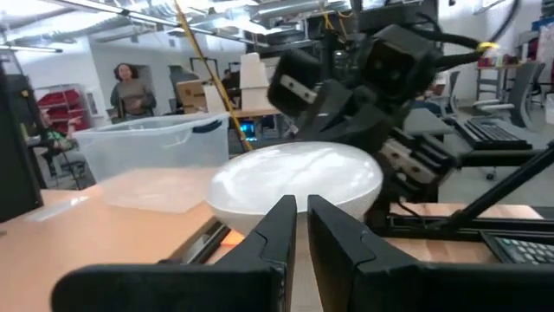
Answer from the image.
Question: Find the depth of pixel (526,31).
Answer: approx. 464 cm

Question: Find the depth of pixel (492,85).
Answer: approx. 487 cm

Question: Find the depth of the globe at pixel (294,177).
Answer: approx. 14 cm

Question: Find the depth of pixel (95,242).
Answer: approx. 75 cm

Question: Find the depth of pixel (221,143).
Answer: approx. 97 cm

Question: Find the depth of pixel (220,29).
Answer: approx. 553 cm

